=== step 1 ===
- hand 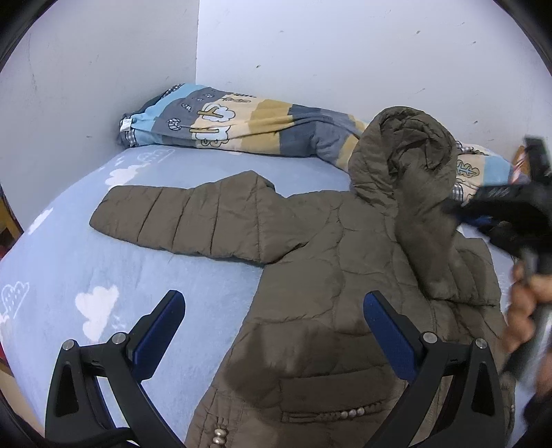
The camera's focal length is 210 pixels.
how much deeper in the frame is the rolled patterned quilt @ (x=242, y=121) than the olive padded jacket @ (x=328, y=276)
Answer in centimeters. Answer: 30.1 cm
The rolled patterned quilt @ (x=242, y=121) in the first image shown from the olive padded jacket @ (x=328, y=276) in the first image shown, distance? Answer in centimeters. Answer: 51.9 cm
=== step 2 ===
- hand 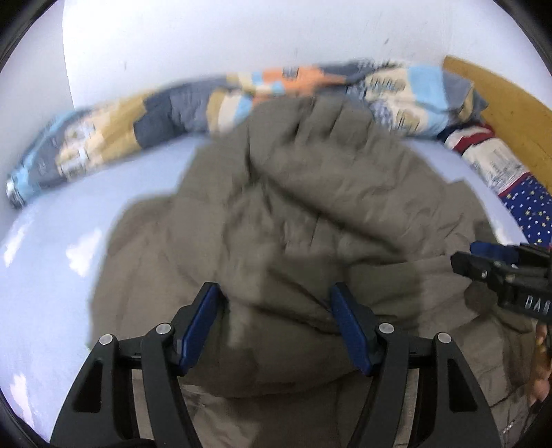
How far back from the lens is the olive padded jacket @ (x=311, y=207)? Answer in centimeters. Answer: 13.3 cm
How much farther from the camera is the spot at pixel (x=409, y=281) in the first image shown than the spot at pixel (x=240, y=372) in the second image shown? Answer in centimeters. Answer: 18.6 cm
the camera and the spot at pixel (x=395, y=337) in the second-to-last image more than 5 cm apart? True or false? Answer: true
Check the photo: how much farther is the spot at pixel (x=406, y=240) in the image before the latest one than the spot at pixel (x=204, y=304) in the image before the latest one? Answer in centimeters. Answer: 5.7 cm
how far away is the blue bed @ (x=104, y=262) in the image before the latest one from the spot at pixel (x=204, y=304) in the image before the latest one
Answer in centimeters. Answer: 20.7 cm
